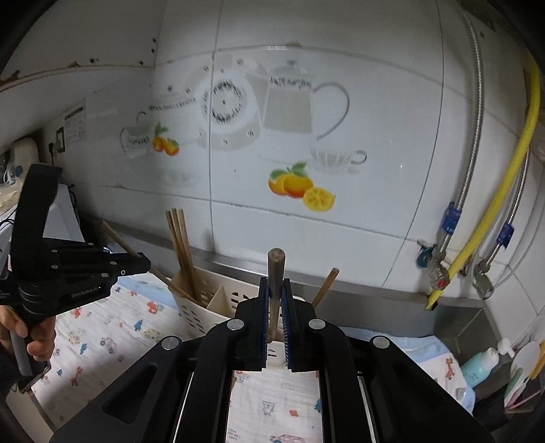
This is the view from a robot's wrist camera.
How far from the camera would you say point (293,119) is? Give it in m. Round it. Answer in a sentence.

The camera is separated from point (293,119) by 0.25 m.

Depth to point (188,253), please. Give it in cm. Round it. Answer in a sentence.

Seen from the camera, point (188,253) lies at a depth of 31 cm.

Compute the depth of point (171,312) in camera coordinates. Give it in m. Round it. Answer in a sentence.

The camera sees point (171,312) at a depth of 0.39 m.

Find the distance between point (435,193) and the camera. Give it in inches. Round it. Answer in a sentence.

Along the camera's viewing axis, point (435,193) is 9 in out.

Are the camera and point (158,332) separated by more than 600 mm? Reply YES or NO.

NO

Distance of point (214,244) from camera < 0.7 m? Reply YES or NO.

YES

